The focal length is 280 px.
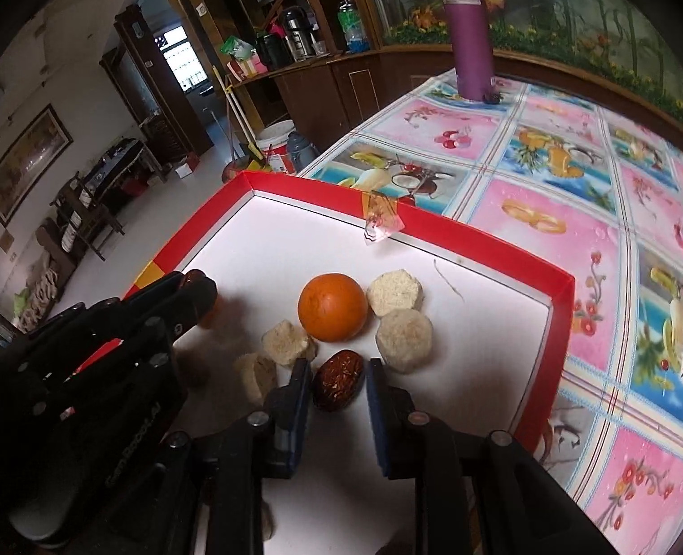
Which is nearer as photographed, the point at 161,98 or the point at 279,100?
the point at 279,100

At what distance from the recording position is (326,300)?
119 millimetres

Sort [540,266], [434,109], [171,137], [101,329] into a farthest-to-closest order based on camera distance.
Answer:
[171,137]
[434,109]
[540,266]
[101,329]

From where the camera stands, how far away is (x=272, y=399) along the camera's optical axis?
3.46 inches

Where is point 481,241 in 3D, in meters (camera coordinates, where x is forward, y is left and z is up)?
(0.128, -0.072, 0.019)

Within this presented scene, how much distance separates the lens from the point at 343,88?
1090 mm

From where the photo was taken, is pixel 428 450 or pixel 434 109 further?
pixel 434 109

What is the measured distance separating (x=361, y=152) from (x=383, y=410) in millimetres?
233

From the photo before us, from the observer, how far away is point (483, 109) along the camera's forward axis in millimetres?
281

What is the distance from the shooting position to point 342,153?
25.0cm

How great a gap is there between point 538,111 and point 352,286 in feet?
1.256

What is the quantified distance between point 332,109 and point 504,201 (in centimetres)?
131.4

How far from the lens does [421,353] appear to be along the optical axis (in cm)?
10.3

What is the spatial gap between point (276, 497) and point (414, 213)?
6.30 inches

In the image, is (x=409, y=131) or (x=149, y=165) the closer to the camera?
(x=409, y=131)

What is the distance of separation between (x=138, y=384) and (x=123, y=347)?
2.2 centimetres

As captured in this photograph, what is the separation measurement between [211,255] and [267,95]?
75.06 inches

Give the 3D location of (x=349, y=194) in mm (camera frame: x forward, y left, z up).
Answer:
(168, -5, 52)

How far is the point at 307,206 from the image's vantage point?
199 millimetres

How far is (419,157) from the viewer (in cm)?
23.3

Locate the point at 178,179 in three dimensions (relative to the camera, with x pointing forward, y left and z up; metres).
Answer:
(2.557, 1.796, 1.117)

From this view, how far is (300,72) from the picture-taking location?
1080 mm

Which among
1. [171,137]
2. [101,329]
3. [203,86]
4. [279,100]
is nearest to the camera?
[101,329]
